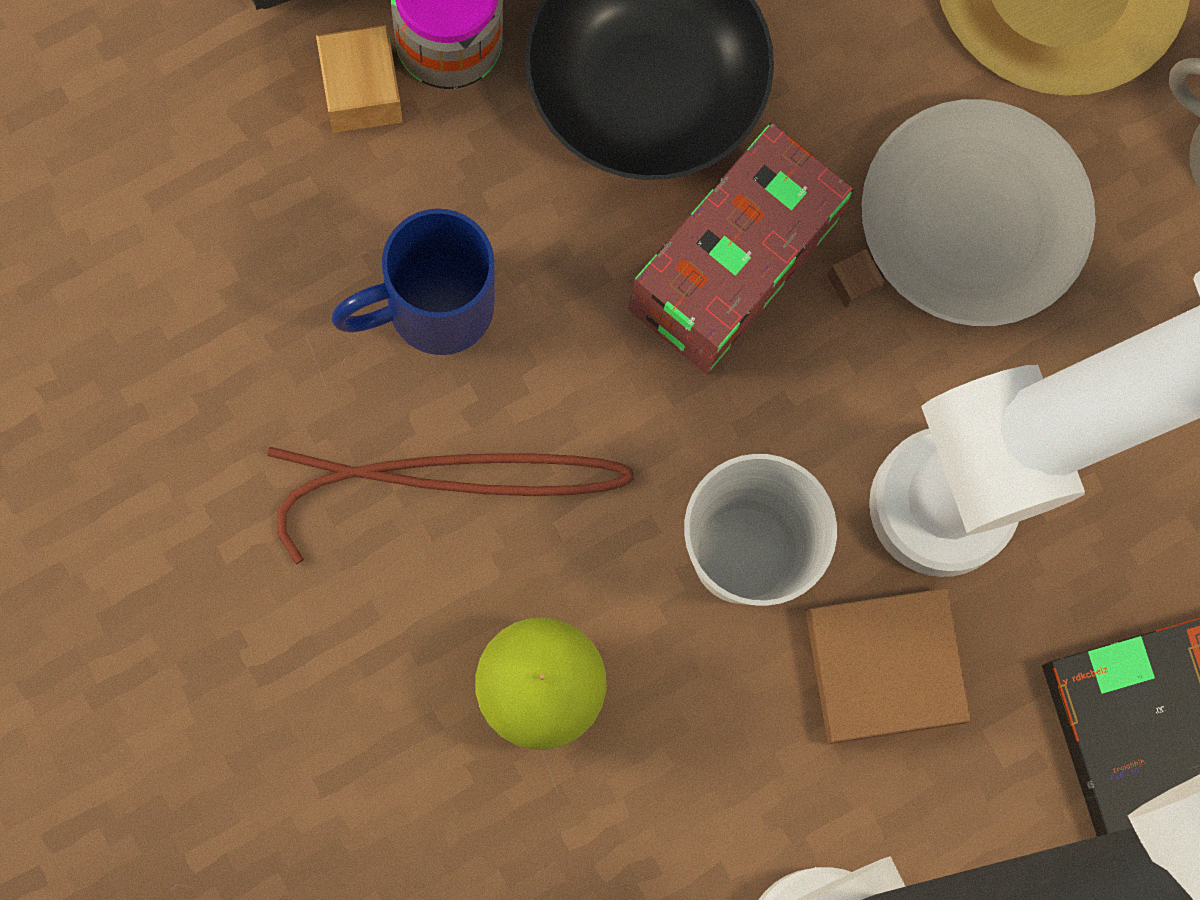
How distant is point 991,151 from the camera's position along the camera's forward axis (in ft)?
5.116

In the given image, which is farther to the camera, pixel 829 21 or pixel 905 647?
pixel 829 21

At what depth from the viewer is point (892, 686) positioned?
147.7cm

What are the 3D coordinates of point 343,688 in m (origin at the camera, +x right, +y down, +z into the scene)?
(-0.157, 0.146, 1.484)

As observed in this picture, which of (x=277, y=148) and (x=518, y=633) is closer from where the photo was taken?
(x=518, y=633)

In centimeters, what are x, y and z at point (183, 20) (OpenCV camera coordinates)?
(-26.8, -27.7, 155.9)

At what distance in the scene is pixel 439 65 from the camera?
1510 mm

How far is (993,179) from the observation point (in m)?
1.559

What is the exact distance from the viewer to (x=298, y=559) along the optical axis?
4.894ft

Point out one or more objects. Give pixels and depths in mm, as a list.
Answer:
- cup (760, 530): 1510 mm
- block (359, 78): 1511 mm

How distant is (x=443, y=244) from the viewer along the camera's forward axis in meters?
1.507

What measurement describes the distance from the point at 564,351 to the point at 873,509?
21.8cm

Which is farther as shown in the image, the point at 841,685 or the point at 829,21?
the point at 829,21

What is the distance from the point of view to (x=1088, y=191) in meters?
1.540

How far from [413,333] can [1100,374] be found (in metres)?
0.441

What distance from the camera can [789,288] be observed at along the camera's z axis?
1.544 m

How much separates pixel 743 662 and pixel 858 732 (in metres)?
0.084

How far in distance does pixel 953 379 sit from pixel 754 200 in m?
0.181
